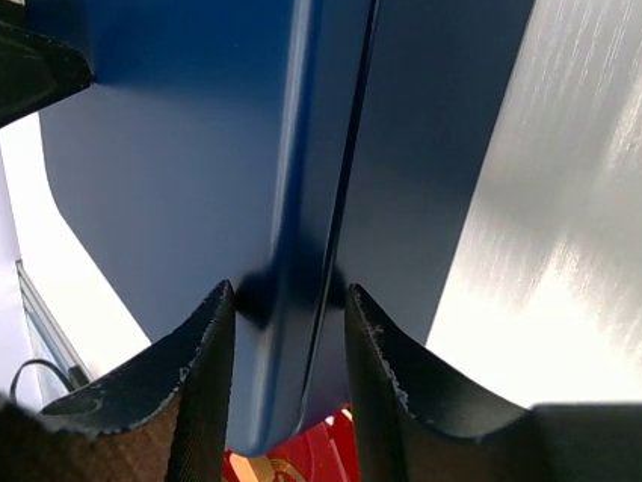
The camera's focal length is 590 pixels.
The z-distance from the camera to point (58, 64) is 18.0 cm.
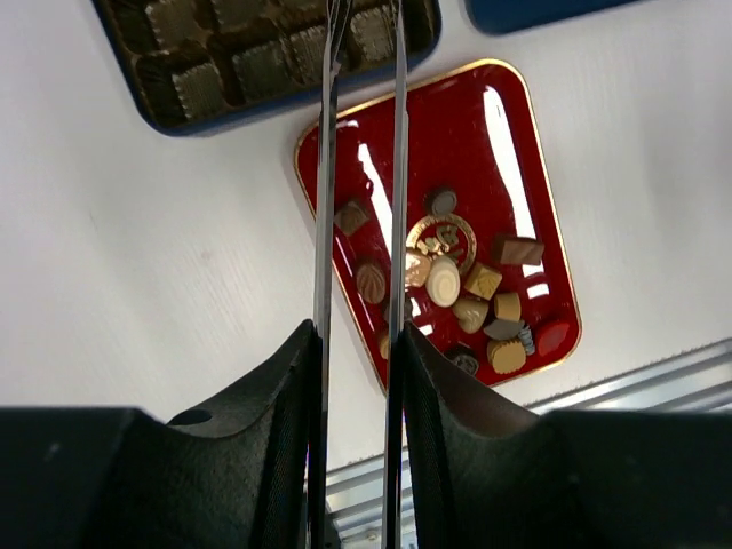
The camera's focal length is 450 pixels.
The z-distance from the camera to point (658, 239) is 36.2 cm.
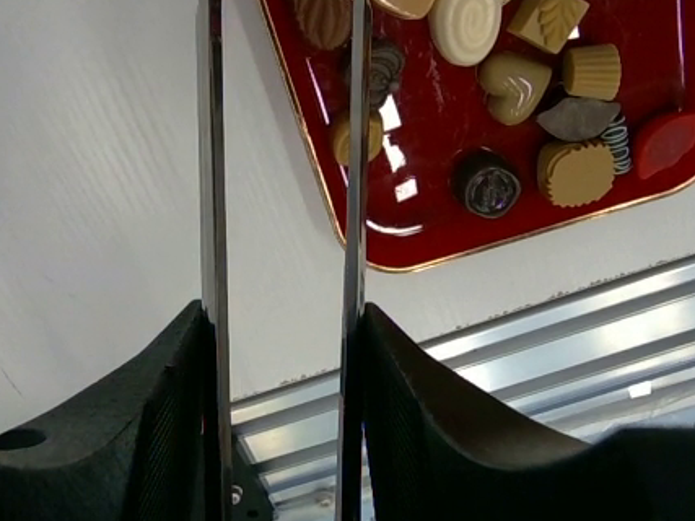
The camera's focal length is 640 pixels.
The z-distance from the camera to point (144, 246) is 28.7 cm.
